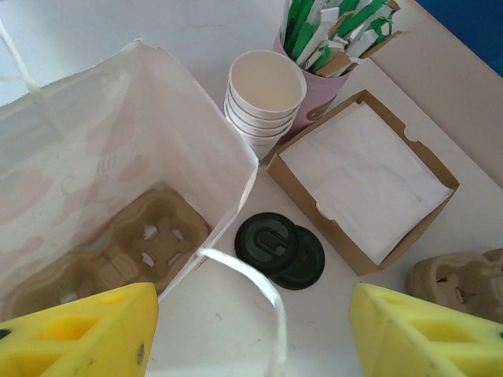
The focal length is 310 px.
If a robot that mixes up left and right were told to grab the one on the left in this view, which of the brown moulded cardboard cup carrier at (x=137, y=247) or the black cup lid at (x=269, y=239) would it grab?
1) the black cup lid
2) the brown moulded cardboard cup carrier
1

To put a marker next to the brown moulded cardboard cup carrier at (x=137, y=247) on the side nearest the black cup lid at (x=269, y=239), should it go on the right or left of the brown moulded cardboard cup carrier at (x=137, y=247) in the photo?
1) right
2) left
1

